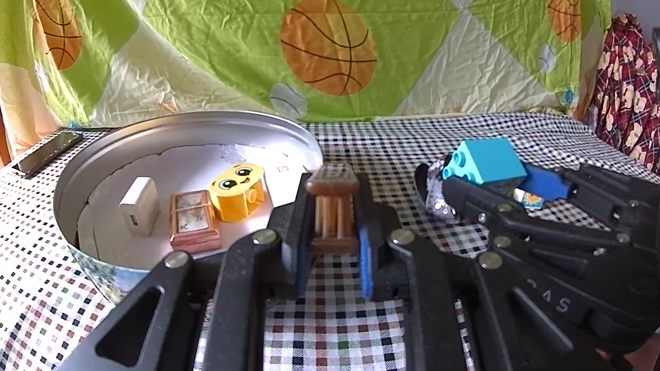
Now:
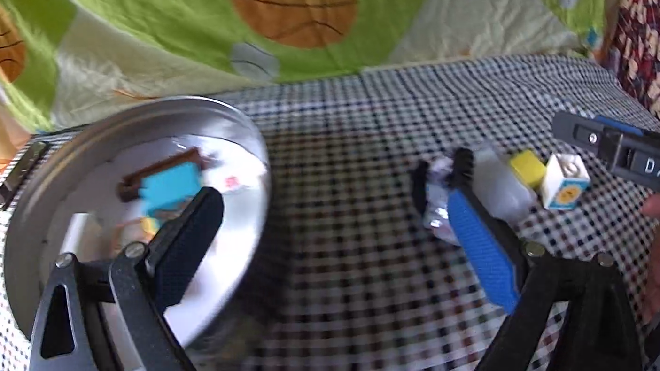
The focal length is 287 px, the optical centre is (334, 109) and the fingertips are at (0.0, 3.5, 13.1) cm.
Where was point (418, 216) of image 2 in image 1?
[421, 203]
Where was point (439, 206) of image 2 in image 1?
[437, 192]
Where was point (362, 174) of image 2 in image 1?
[376, 182]
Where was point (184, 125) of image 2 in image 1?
[236, 136]
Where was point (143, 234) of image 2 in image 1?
[203, 199]
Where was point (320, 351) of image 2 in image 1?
[351, 287]
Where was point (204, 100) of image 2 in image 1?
[260, 115]
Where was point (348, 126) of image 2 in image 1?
[364, 153]
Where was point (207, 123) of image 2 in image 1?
[257, 136]
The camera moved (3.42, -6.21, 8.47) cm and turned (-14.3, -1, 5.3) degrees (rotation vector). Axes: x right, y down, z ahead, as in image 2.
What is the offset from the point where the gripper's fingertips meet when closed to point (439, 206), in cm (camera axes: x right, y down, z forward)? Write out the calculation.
Same point in image 1: (437, 192)
Lens distortion: small
Without the rotation = (437, 192) rotated by (14.3, 1, -5.3) degrees = (443, 109)
Disparity in y = 109 - 206 = -97 px
Pixels from centre = 109 - 109 = 0 px
Depth = (focal length * move down - pixels from centre * move ahead) / disparity = (287 * (-6.21) - 0 * 8.47) / (-97) = (-1782.27 - 0) / (-97) = -1782.27 / (-97) = 18.4 cm
Right of the camera ~ 7.4 cm
Down from the camera ~ 6.8 cm
Offset = (right, down, depth) - fingertips = (7.4, 6.8, 18.4) - (0.0, 3.5, 13.1) = (7.4, 3.3, 5.3) cm
Between the fingers? no
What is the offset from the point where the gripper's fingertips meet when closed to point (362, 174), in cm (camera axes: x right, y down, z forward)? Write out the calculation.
Same point in image 1: (376, 182)
Lens distortion: small
Without the rotation = (376, 182) rotated by (14.3, 1, -5.3) degrees = (383, 105)
Disparity in y = 105 - 174 = -69 px
Pixels from centre = 105 - 109 = -4 px
Depth = (focal length * move down - pixels from centre * move ahead) / disparity = (287 * (-6.21) - (-4) * 8.47) / (-69) = (-1782.27 - (-33.88)) / (-69) = -1748.39 / (-69) = 25.3 cm
Right of the camera ~ 2.6 cm
Down from the camera ~ 5.9 cm
Offset = (right, down, depth) - fingertips = (2.6, 5.9, 25.3) - (0.0, 3.5, 13.1) = (2.6, 2.4, 12.2) cm
Between the fingers? no
